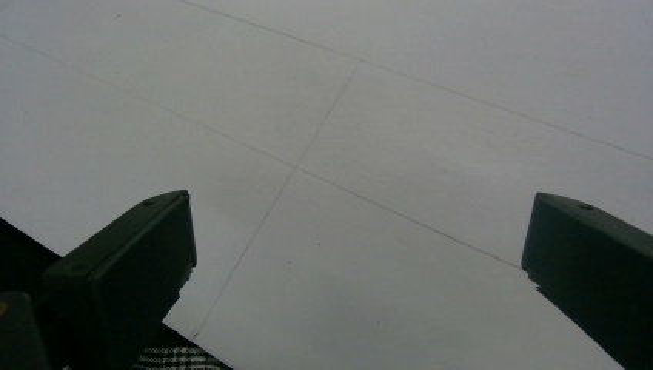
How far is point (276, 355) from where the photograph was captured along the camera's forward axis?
6.58 inches

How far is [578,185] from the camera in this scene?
7.44 inches

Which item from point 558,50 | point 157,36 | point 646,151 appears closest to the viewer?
point 646,151

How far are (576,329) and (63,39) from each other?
393mm

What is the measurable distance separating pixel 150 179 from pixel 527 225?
0.225m

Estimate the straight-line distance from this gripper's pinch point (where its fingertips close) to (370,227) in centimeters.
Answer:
8.0

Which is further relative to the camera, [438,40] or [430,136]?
[438,40]

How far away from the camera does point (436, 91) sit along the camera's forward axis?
22.1cm

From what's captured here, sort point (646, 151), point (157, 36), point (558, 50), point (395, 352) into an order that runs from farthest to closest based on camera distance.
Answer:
point (157, 36) → point (558, 50) → point (646, 151) → point (395, 352)

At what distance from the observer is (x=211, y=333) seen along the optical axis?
173 mm

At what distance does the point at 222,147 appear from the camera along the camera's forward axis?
21.5 centimetres

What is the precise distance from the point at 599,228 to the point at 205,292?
17.3cm

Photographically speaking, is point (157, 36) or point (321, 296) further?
point (157, 36)

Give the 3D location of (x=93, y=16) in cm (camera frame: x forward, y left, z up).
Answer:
(27.3, 19.1, 13.8)

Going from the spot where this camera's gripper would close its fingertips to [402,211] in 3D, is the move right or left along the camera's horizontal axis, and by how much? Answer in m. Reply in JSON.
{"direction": "right", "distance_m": 0.035}

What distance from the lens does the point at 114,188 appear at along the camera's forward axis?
20.9 centimetres

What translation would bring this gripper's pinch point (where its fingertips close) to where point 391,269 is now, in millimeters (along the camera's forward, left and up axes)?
(67, -26, -39)

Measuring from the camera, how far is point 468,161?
0.200 m

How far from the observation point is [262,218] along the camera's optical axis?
195 millimetres

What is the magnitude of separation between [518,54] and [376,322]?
20.0 centimetres

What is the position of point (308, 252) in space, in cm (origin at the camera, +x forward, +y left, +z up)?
(18.6, 0.9, -3.7)

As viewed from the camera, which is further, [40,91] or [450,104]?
[40,91]

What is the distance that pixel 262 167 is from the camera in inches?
8.19

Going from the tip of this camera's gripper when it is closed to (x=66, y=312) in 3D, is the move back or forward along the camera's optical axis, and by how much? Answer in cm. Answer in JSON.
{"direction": "back", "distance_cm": 5.4}

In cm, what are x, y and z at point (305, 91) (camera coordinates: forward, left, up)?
(22.8, 1.4, 6.3)

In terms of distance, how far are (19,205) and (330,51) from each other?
0.742 ft

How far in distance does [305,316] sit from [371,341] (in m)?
0.035
